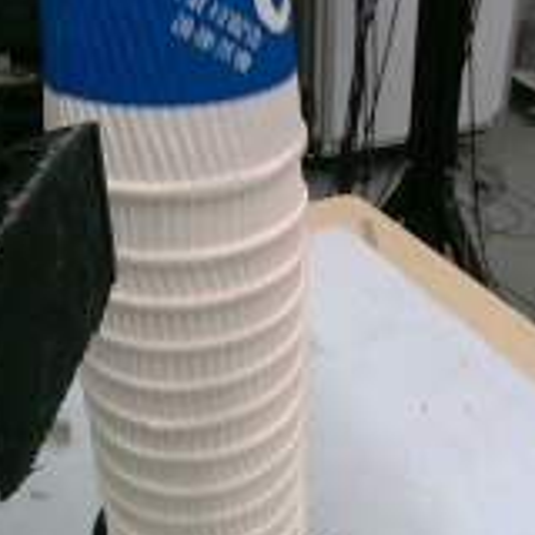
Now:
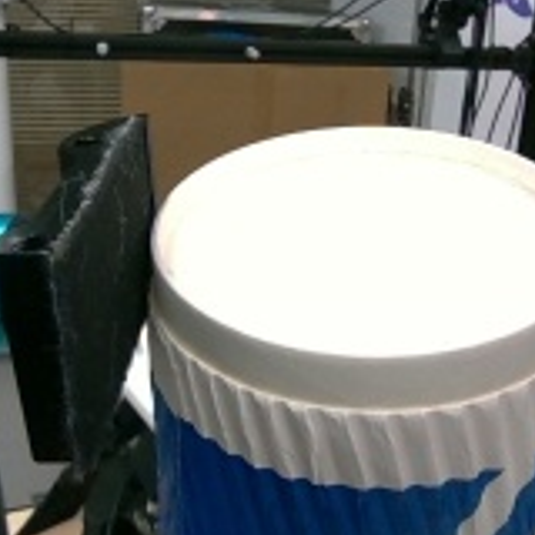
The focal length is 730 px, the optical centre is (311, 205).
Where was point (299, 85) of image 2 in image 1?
out of view
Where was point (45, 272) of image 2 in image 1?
on the gripper
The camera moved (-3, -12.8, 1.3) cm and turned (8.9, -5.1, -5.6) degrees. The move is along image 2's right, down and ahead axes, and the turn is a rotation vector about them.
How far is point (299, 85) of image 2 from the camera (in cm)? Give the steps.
Same point in image 1: out of view, so can't triangulate
Estimated depth ≈ 197.2 cm
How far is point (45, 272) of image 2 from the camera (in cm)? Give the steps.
Same point in image 1: it moves with the camera, so can't triangulate
Estimated depth ≈ 7.0 cm
